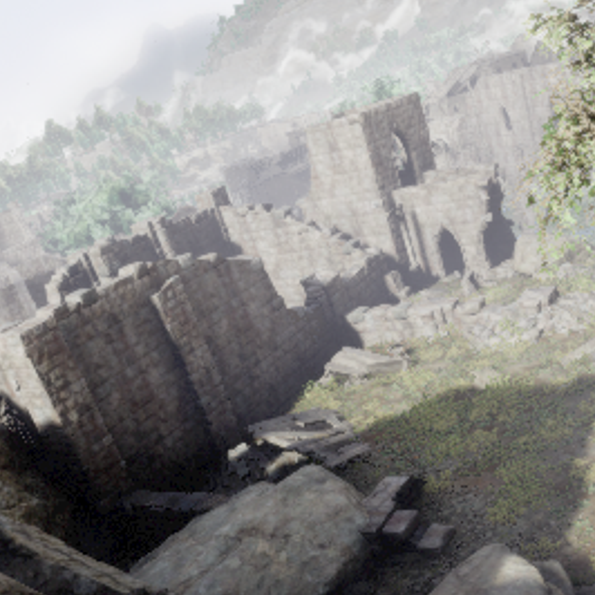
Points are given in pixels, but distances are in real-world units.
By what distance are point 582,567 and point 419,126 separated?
110ft

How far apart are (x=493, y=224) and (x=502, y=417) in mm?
22388

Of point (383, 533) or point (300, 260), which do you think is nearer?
point (383, 533)

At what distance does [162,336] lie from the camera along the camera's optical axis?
998 inches

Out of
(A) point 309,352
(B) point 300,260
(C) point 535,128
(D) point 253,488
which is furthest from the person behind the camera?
(C) point 535,128

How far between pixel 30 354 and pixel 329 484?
939 centimetres

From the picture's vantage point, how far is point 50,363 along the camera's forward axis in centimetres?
2156

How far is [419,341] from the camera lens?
3058 centimetres

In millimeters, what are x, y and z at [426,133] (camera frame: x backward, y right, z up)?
(-43611, 7866, 9677)

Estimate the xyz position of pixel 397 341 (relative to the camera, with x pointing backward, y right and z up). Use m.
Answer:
(-32.01, 4.58, -2.04)

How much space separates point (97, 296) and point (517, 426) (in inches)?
535

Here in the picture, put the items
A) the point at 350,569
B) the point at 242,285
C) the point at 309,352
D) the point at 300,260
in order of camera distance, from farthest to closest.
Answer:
the point at 300,260 → the point at 309,352 → the point at 242,285 → the point at 350,569

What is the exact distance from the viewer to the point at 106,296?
2375 centimetres

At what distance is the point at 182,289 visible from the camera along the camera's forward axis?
2578 centimetres

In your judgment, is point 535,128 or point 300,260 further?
point 535,128

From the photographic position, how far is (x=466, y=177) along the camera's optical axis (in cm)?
3761

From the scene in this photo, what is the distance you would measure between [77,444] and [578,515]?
1455 cm

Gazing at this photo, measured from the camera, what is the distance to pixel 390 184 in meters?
41.2

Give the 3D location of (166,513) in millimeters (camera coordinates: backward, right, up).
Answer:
(-21270, -3838, -6483)

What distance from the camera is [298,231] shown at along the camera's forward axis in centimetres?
3888

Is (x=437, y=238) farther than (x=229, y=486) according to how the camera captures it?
Yes

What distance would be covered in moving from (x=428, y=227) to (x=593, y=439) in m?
24.0

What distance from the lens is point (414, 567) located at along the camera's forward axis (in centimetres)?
1578
